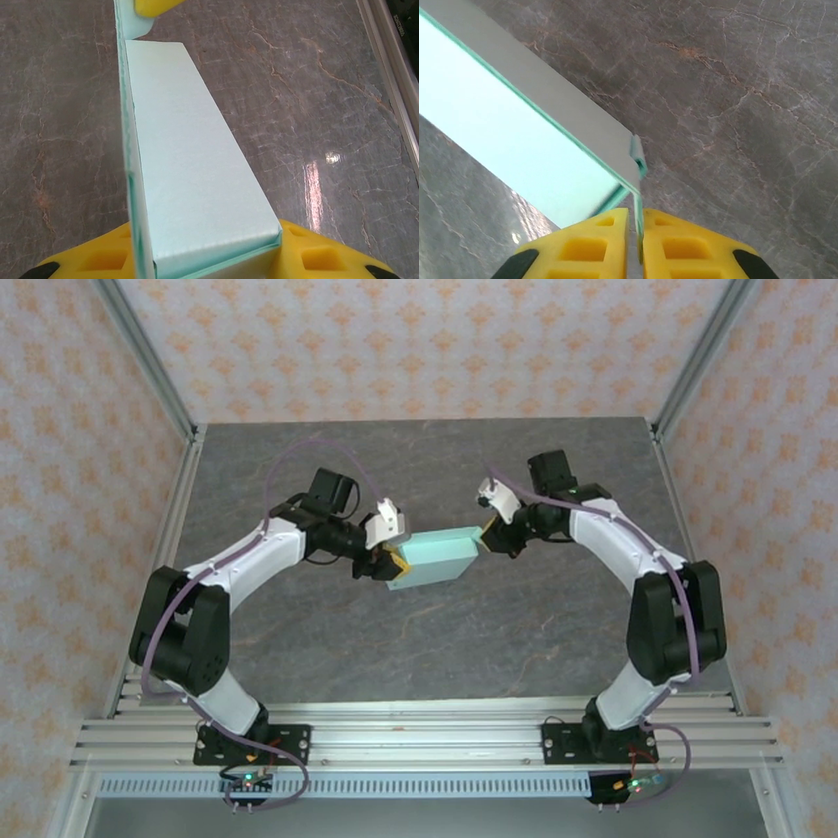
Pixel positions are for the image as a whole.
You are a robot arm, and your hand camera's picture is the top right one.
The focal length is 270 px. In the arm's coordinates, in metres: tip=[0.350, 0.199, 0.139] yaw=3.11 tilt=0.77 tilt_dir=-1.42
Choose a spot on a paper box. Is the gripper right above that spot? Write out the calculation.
Paper box: at (513, 128)
Going straight down, the gripper lands at: (662, 211)
Error right in the picture ≈ -0.045 m
Error up in the picture ≈ 0.033 m
Picture right, in the arm's axes = (cos(yaw), sin(yaw)) = (cos(3.11), sin(3.11)) = (-1.000, 0.032)
Picture up, in the arm's axes = (-sin(yaw), cos(yaw)) = (-0.032, -1.000)
Move = error right · picture right + error up · picture up = -0.045 · (-1.000, 0.032) + 0.033 · (-0.032, -1.000) = (0.044, -0.034) m
New position = tip + move = (0.350, 0.199) + (0.044, -0.034) = (0.394, 0.165) m
Length of the move = √(0.044² + (-0.034)²) = 0.056 m
Lined up (within 0.02 m)? 0.056 ≥ 0.02, so no
